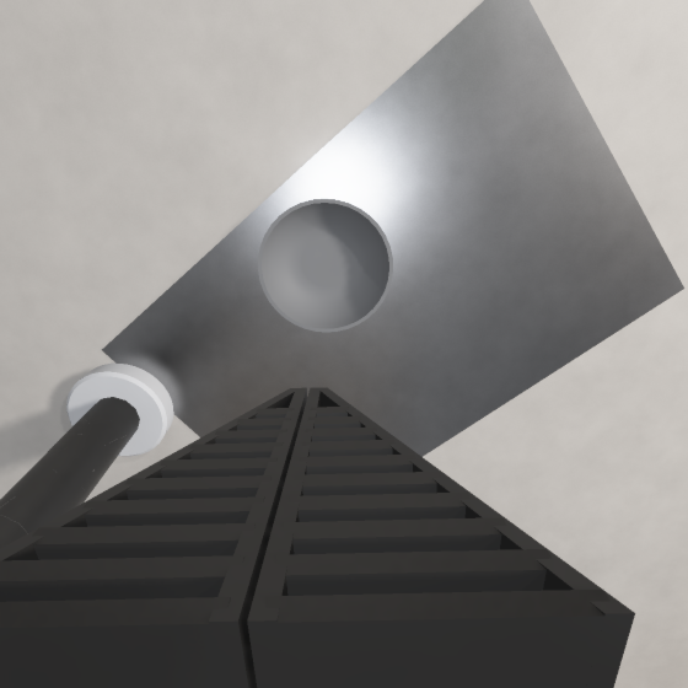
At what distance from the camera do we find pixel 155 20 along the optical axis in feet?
0.997

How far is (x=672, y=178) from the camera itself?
344 mm

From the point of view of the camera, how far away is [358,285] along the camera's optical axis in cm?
37.0

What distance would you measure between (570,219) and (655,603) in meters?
0.484

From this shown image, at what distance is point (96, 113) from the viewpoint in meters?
0.326

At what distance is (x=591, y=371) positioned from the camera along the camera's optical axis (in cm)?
40.9

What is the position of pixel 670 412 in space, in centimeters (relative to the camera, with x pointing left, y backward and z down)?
(-31.3, -42.6, 6.5)

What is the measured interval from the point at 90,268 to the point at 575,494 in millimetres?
513

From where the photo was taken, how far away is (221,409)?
1.388 ft

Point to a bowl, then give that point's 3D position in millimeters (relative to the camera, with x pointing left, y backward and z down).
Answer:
(324, 265), at (16, -365, -64)

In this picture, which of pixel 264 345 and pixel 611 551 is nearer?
pixel 264 345

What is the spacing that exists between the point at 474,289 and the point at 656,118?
0.176 meters

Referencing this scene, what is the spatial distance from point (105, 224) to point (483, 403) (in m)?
0.364

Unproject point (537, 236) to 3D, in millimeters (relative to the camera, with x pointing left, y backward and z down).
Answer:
(-157, -360, -87)

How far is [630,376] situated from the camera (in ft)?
1.349

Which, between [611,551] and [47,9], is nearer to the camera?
[47,9]

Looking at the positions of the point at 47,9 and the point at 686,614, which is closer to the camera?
the point at 47,9

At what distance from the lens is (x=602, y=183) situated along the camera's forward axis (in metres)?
0.345
